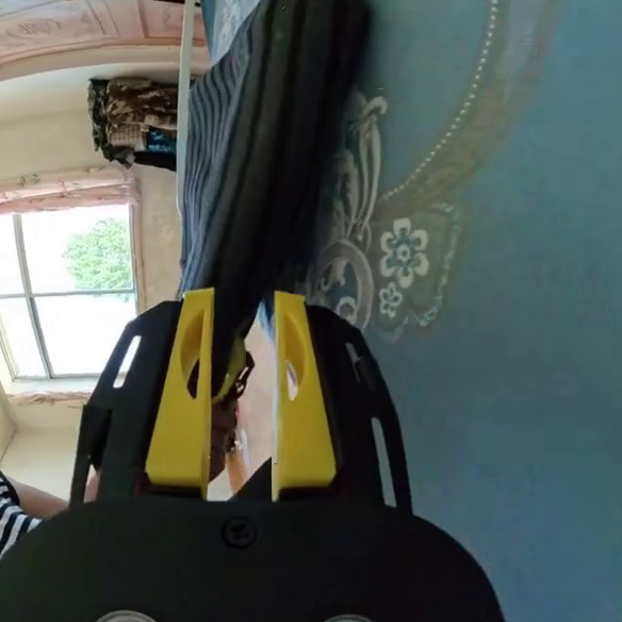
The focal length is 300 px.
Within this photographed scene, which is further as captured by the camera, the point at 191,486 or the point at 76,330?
the point at 76,330

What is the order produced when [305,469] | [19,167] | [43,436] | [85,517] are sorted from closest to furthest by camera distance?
1. [85,517]
2. [305,469]
3. [19,167]
4. [43,436]

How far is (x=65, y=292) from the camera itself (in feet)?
9.622

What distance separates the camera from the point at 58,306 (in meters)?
2.972

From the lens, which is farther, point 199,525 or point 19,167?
point 19,167

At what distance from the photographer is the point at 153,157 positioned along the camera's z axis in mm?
2224

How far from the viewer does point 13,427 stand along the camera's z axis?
113.45 inches

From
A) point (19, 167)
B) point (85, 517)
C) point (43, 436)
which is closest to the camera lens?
point (85, 517)

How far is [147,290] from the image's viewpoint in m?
3.221

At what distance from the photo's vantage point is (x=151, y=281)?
10.488ft

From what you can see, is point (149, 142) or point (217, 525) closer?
point (217, 525)

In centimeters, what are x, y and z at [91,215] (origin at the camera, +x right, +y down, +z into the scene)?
(-244.8, -110.0, 266.6)

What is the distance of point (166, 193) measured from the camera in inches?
110.33

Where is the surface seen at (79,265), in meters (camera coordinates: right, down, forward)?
(-2.777, -0.550, 2.872)

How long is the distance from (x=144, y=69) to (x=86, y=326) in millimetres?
3226

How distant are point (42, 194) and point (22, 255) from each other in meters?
0.951

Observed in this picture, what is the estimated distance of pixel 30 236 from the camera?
8.075 feet

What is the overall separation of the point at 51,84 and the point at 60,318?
2.958 meters

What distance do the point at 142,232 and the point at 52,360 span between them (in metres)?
2.504

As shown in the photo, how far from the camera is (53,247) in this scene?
2.648 m

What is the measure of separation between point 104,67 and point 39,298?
306.6cm

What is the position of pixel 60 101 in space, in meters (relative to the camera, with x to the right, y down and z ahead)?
(-2.193, -1.979, 1.675)

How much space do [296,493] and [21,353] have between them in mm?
5132
